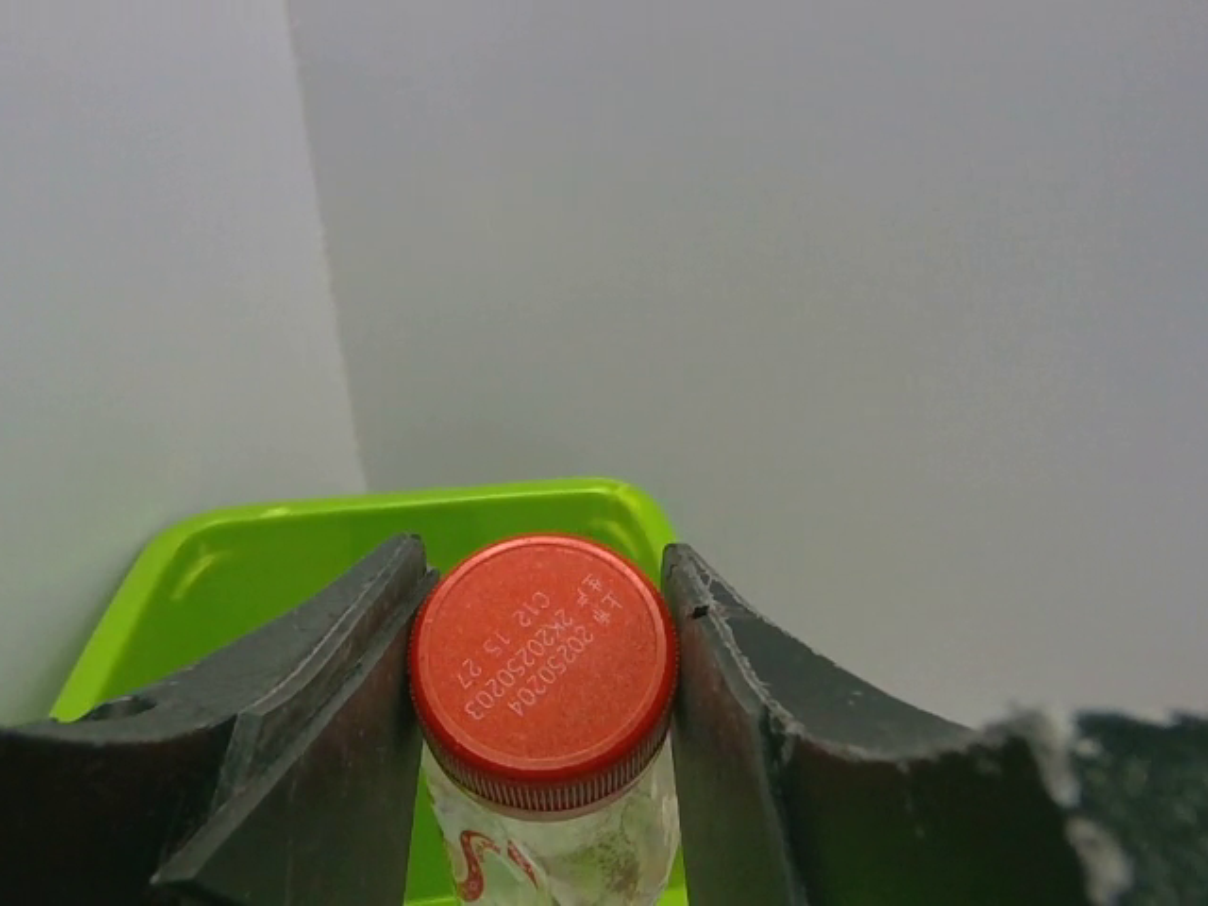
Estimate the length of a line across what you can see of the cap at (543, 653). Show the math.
Actual size ≈ 3.8 cm
Opposite edges: (543, 535), (543, 810)
Size in pixels = 810 - 535 = 275 px
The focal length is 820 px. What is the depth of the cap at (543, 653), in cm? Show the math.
Depth = focal length * actual size / size in pixels = 820 * 3.8 / 275 = 11.3 cm
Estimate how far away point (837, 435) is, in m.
0.579
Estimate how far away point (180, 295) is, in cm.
47.6
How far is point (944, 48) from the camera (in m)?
0.457
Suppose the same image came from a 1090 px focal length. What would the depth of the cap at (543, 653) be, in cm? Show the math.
Depth = focal length * actual size / size in pixels = 1090 * 3.8 / 275 = 15.1 cm
